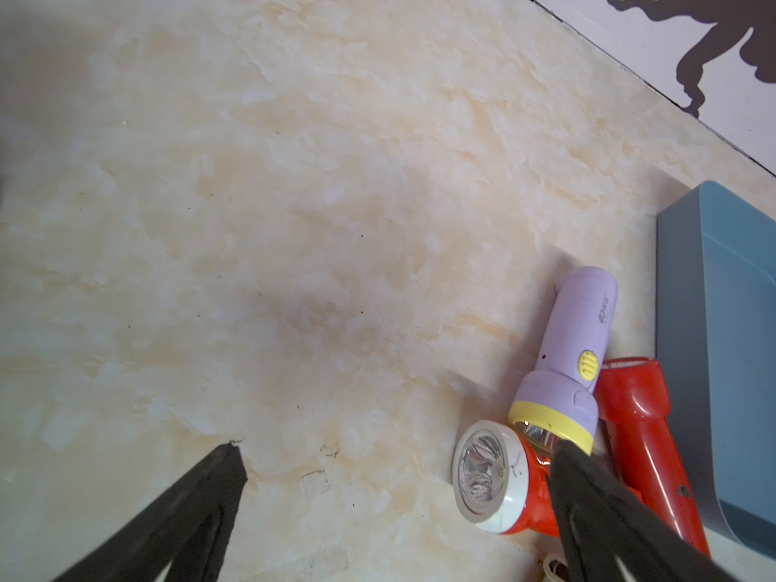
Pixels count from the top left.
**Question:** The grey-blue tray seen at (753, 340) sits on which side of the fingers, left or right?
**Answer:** right

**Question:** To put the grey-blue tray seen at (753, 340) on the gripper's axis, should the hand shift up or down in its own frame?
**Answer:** down

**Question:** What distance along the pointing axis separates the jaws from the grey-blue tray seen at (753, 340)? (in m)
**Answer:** 0.180

